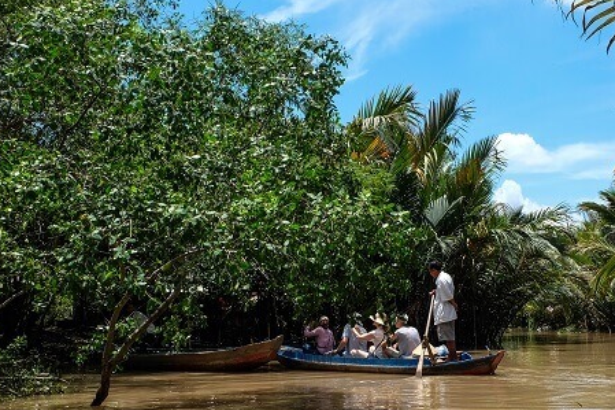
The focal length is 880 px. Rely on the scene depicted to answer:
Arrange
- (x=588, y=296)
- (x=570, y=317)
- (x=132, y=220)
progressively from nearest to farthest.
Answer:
1. (x=132, y=220)
2. (x=588, y=296)
3. (x=570, y=317)

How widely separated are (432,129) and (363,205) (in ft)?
43.8

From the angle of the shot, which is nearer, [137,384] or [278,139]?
[278,139]

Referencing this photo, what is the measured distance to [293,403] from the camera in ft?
34.2

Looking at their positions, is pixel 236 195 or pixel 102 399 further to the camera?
pixel 102 399

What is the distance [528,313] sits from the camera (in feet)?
147

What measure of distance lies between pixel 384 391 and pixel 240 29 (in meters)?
4.98

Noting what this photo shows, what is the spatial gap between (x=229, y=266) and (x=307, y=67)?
112 inches

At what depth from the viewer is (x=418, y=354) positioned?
14.2 meters

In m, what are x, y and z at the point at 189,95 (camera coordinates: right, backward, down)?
(-1.16, -8.81, -1.08)

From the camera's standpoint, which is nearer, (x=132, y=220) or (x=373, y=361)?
(x=132, y=220)

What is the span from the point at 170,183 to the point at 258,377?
6922 mm

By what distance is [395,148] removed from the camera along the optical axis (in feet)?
69.5

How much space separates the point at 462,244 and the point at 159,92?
45.5ft

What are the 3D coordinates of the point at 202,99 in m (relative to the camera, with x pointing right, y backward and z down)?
(-1.05, -8.94, -1.06)

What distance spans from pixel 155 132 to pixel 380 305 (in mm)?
3292

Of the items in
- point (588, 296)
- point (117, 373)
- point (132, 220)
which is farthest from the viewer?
point (588, 296)

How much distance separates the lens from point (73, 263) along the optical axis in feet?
26.4

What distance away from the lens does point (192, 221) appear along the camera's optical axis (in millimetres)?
7641

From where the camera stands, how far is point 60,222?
27.5ft

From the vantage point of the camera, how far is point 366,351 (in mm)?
15914

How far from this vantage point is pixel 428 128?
22.0m

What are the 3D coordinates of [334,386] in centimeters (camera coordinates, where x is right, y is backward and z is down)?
(40, -1275, 260)
